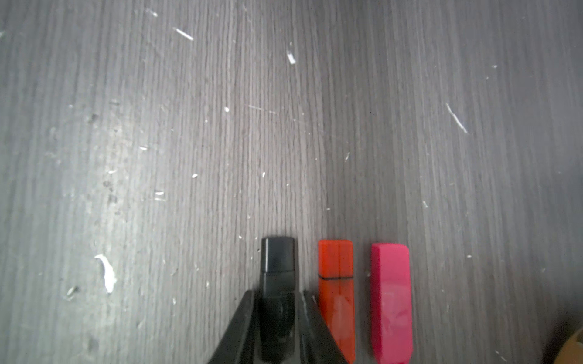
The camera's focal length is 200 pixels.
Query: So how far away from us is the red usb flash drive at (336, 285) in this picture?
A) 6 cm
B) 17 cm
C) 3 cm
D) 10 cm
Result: D) 10 cm
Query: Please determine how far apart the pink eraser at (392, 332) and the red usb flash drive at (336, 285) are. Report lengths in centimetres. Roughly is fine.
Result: 4 cm.
